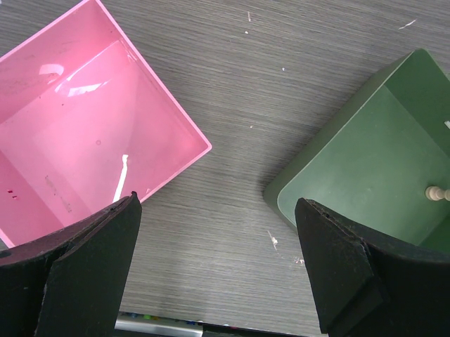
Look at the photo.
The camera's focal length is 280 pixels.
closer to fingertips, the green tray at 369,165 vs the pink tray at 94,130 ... The pink tray.
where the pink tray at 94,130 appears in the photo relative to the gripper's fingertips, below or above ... Above.
